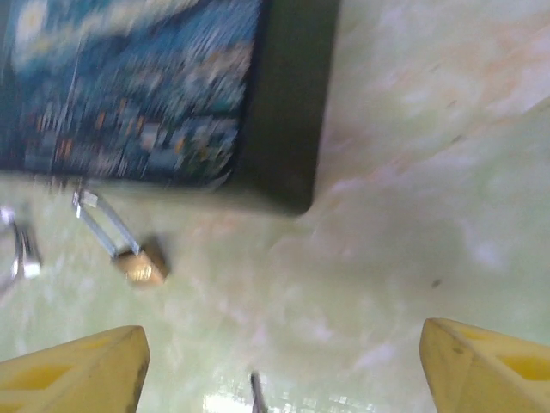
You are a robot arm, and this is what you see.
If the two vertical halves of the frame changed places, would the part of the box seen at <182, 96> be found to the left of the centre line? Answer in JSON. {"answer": "no"}
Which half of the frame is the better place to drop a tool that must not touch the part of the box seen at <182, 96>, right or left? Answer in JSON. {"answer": "right"}
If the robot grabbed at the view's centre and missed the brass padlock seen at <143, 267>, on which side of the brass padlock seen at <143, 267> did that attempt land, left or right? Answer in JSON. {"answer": "right"}
